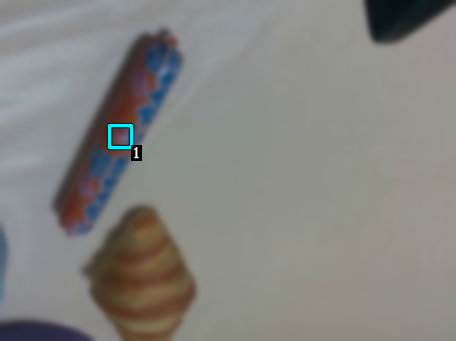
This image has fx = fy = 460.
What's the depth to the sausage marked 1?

12.3 in.

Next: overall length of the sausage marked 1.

close to 6.5 in

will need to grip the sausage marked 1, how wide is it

Best guess: 1.1 in.

